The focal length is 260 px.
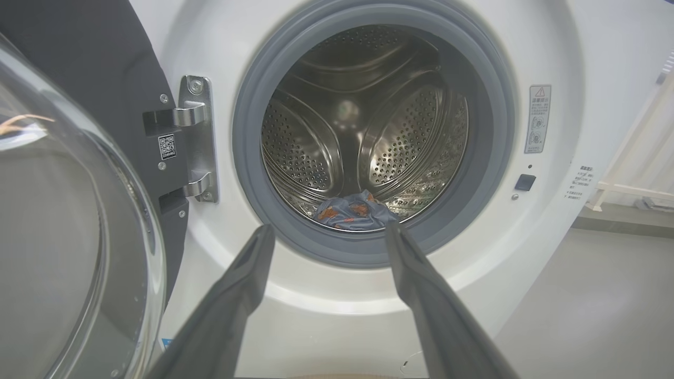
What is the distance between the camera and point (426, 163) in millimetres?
687

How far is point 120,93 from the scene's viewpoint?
177 millimetres

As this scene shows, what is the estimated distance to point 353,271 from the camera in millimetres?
395

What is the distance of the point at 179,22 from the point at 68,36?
10.4cm

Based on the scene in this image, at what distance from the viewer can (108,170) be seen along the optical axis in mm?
120

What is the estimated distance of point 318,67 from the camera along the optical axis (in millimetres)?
569

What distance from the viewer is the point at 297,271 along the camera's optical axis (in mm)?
385

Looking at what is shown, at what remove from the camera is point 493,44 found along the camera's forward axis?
0.851 ft

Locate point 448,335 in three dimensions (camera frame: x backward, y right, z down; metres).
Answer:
(-0.060, 0.027, 0.031)

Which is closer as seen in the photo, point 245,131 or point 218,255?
point 245,131

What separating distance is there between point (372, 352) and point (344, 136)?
0.48 m

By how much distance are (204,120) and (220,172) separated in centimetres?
6.2

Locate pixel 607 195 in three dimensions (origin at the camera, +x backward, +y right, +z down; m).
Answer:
(-1.384, 1.558, -0.037)

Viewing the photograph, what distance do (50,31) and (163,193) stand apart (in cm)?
13.5

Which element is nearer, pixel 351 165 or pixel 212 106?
pixel 212 106

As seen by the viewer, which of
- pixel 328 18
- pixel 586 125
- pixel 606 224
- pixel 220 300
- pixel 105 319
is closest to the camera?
pixel 220 300

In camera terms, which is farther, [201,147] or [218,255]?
[218,255]

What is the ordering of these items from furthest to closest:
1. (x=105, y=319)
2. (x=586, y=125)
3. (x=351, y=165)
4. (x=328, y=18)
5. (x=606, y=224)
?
(x=606, y=224)
(x=351, y=165)
(x=586, y=125)
(x=328, y=18)
(x=105, y=319)

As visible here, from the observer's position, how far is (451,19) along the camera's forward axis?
9.69 inches

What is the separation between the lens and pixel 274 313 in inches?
15.50

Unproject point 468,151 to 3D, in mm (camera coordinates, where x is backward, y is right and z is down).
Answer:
(-372, 196, -73)

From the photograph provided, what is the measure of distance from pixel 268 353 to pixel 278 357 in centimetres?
2.1

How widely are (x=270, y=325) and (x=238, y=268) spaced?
14.72 inches
